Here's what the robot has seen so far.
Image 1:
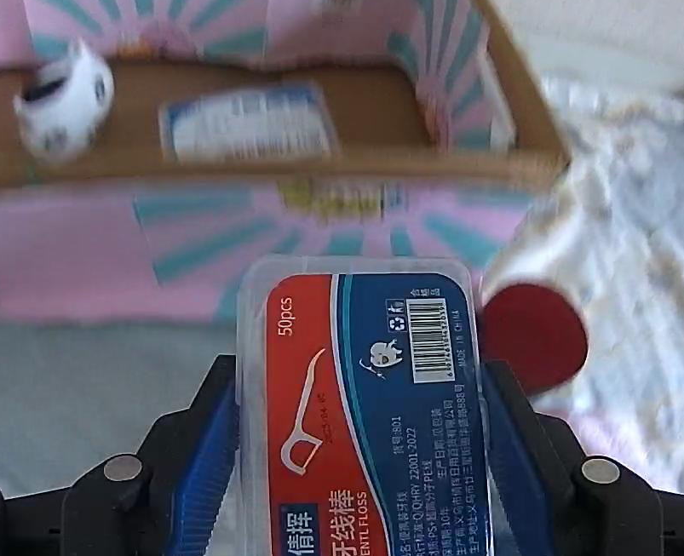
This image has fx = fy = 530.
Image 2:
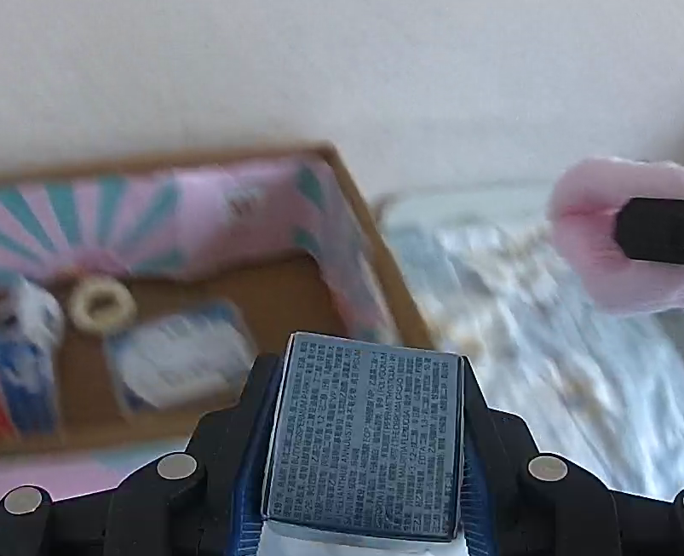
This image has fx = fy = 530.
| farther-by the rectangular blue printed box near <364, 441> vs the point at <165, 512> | 28 mm |
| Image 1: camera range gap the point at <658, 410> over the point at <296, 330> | 143 mm |
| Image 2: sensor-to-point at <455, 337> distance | 396 mm |
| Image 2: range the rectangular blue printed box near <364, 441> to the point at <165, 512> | 42 mm |
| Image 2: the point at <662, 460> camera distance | 346 mm |
